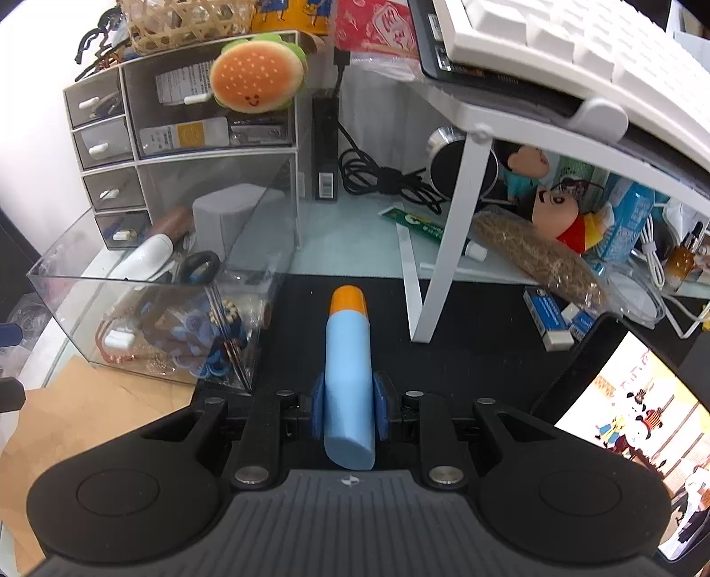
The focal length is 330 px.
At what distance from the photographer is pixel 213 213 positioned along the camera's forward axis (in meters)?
0.20

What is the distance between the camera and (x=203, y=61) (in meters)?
0.18

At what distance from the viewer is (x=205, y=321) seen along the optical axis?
0.464ft

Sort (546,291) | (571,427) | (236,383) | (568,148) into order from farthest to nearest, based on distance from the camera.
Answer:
1. (546,291)
2. (236,383)
3. (571,427)
4. (568,148)

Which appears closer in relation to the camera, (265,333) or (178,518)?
(178,518)

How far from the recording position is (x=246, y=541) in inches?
1.44

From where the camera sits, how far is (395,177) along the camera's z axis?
0.35m

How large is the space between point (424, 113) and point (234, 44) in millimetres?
260

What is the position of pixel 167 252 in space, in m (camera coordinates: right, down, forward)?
(-0.135, -0.035, 0.215)

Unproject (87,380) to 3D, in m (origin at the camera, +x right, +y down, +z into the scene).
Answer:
(-0.193, 0.060, 0.178)

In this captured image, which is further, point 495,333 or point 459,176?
point 495,333

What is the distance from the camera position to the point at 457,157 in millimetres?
131

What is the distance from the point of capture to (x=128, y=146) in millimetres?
217

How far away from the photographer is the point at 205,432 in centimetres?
6.9

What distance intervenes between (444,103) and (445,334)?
0.15 m

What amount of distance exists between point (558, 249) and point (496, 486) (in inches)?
11.18

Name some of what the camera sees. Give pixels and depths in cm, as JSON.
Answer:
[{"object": "black mat", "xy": [466, 369], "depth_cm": 20.4}, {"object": "orange cap", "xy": [348, 299], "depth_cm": 17.9}]

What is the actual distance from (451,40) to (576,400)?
18.1cm
